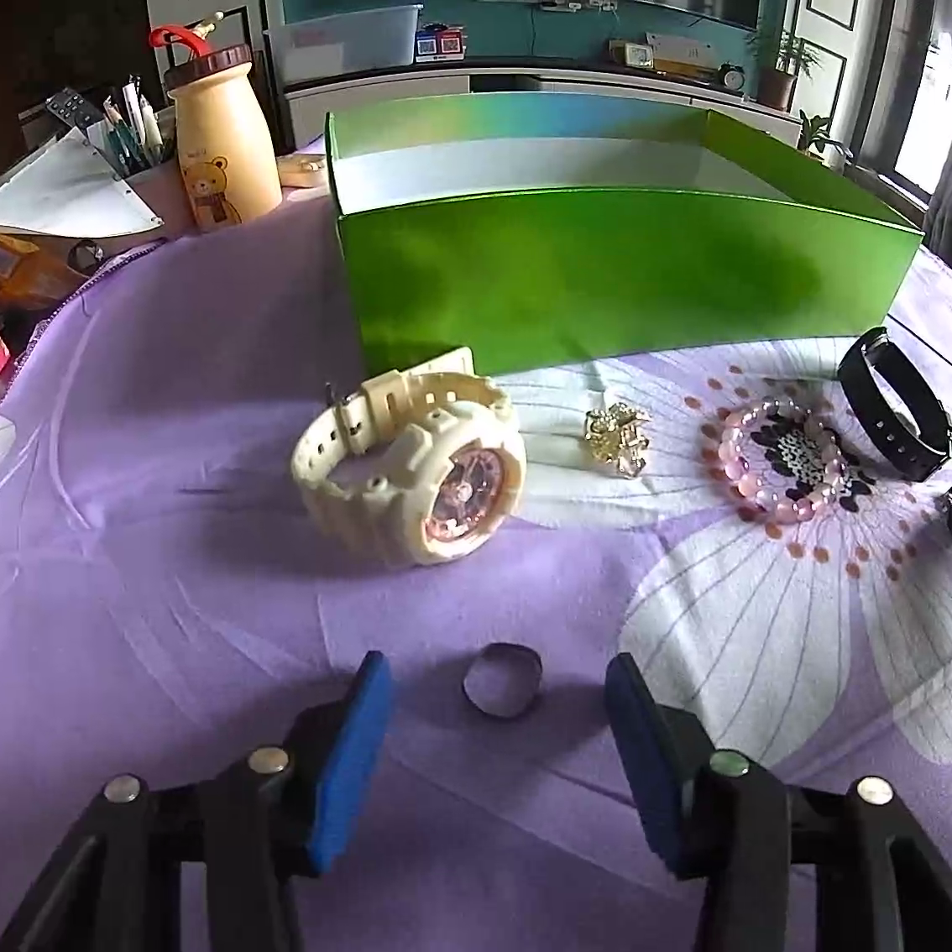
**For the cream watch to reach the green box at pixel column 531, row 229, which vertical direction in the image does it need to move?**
up

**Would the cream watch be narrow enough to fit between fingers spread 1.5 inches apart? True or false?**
false

